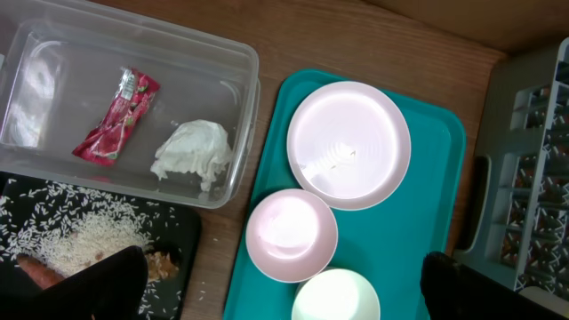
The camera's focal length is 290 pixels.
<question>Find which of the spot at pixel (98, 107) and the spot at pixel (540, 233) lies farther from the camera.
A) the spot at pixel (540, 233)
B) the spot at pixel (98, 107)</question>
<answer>A</answer>
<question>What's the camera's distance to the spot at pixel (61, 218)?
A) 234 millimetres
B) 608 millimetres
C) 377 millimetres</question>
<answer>C</answer>
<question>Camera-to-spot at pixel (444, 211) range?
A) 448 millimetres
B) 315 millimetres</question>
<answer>A</answer>
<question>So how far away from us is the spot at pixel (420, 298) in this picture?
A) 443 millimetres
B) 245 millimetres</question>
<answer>A</answer>
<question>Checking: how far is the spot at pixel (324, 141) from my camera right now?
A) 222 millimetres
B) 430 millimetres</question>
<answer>B</answer>
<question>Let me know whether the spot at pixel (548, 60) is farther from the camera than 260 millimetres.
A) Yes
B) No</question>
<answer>A</answer>
